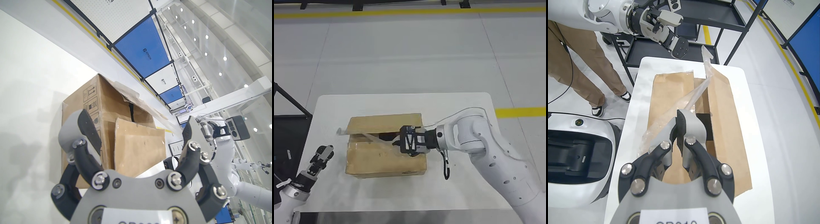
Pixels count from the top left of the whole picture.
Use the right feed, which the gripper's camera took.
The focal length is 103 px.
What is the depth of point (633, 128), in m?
0.404
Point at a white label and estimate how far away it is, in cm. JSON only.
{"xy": [673, 216], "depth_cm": 4.9}
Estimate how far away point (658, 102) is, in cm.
27.5
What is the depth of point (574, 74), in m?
0.596
